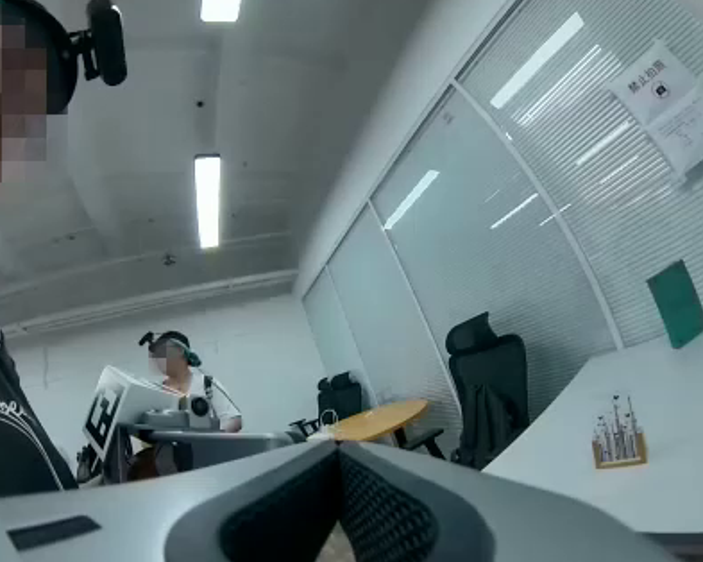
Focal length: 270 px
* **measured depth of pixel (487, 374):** 1.230 metres
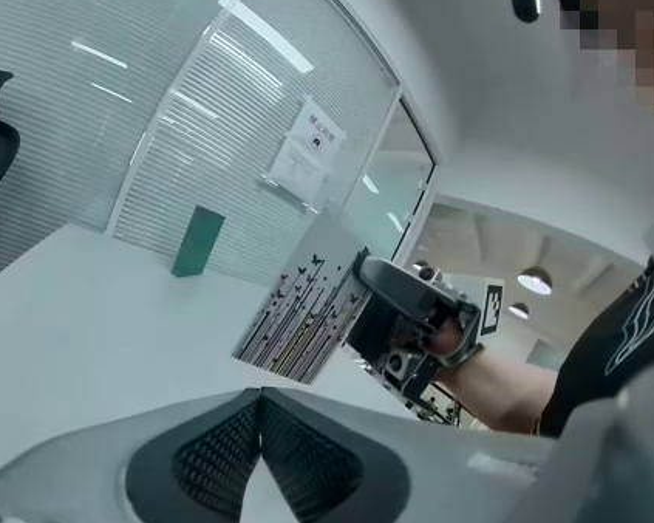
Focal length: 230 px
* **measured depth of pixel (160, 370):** 0.284 metres
